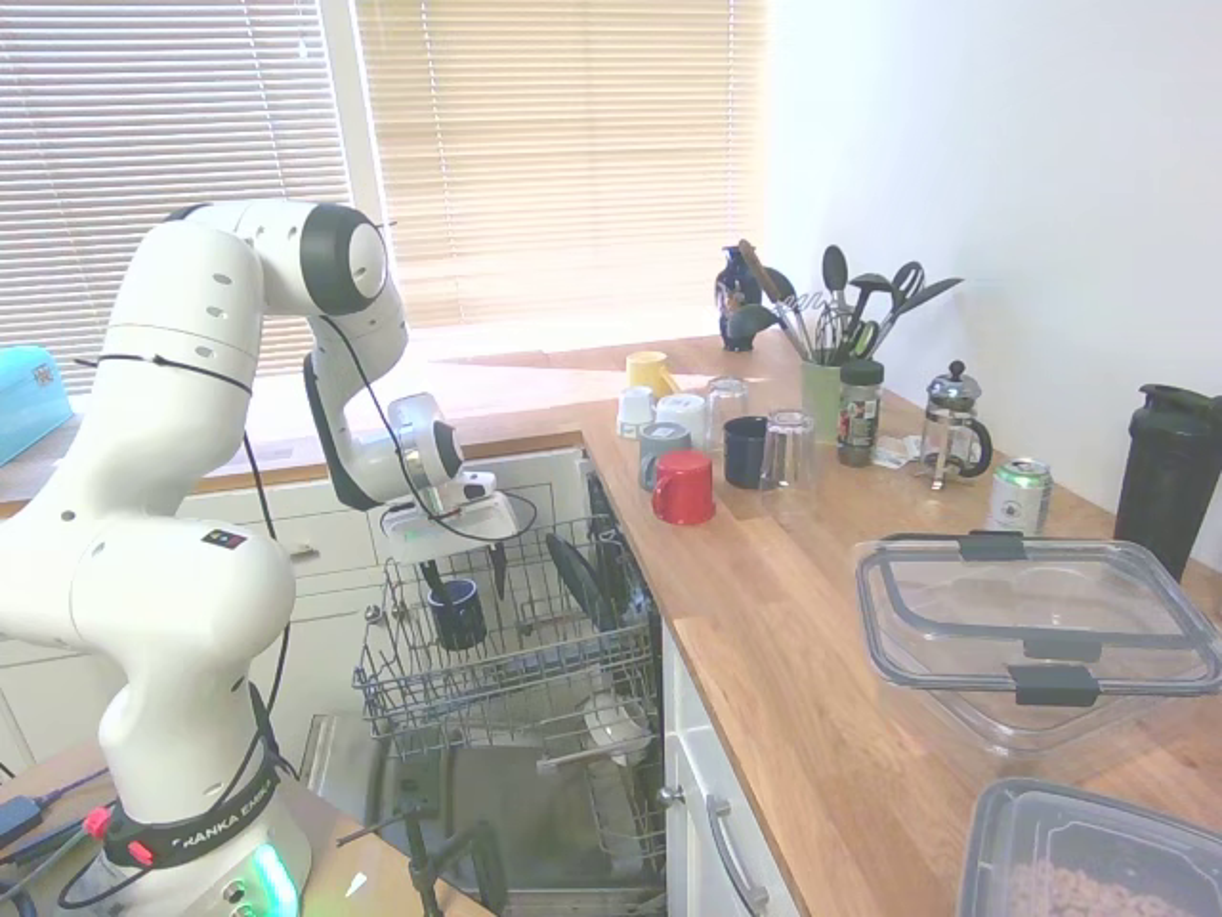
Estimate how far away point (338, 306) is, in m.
0.694
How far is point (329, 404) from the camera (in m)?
0.912
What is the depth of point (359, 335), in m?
0.841
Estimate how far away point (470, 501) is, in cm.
114.8
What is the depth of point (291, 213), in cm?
67.4
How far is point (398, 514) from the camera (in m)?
1.172
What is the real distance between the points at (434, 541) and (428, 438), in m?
0.215
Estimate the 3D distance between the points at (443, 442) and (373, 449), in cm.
9.5
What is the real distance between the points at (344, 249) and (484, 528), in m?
0.582
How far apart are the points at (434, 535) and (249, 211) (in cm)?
60.0
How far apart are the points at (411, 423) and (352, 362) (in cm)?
20.0
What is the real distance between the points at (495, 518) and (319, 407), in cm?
34.2
